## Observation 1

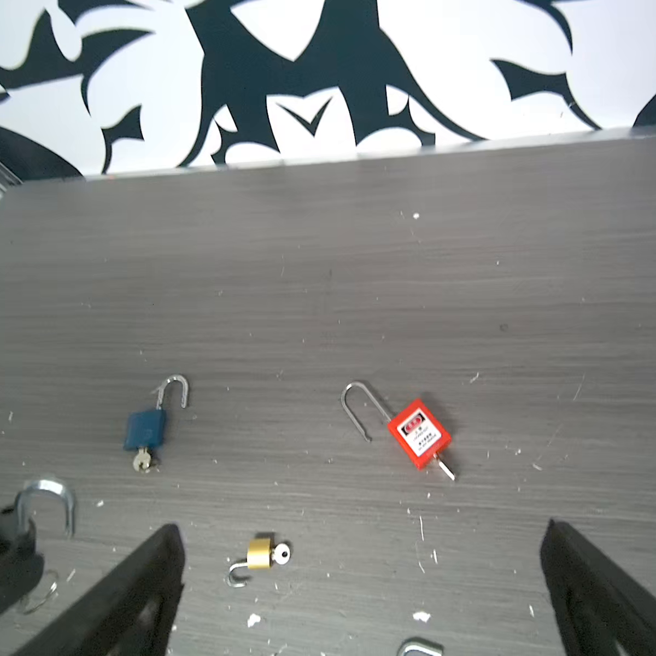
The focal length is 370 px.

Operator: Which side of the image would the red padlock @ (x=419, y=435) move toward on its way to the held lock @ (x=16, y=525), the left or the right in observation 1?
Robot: left
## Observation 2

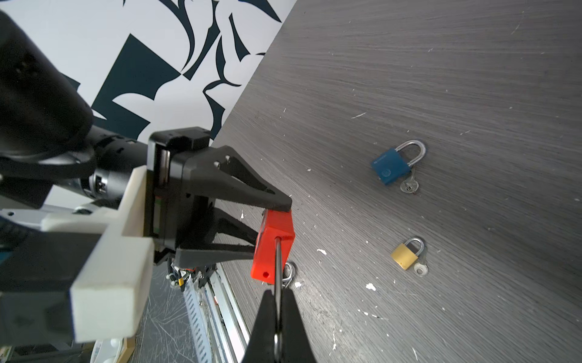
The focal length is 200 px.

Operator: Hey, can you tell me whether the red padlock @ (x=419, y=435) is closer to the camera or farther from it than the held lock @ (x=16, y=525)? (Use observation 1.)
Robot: farther
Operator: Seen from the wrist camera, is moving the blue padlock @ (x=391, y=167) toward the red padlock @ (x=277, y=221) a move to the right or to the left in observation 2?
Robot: left
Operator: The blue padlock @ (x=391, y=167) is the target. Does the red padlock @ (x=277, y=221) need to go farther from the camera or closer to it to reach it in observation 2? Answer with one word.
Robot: farther
